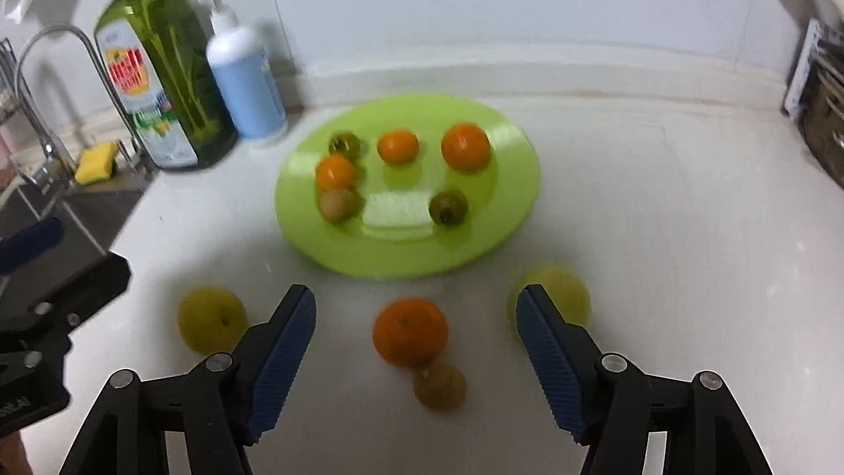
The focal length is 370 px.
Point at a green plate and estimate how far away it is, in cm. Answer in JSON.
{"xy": [392, 238], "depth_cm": 26.2}
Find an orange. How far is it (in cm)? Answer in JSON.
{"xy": [409, 335], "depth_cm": 18.0}
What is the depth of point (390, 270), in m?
0.23
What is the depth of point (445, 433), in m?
0.17
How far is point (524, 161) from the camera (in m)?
0.29
